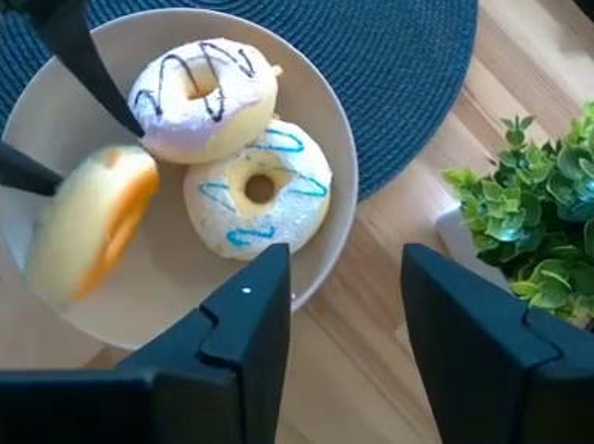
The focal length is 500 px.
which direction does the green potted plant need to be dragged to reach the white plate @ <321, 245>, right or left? Left.
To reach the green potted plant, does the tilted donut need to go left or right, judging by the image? Right.
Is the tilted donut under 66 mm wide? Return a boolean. True
